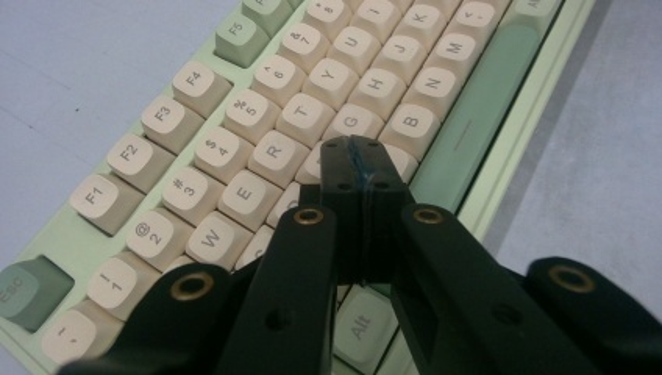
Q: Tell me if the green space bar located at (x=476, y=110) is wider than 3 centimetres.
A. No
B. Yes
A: A
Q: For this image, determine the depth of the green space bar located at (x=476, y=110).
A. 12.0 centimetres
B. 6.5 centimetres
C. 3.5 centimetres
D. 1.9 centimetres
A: A
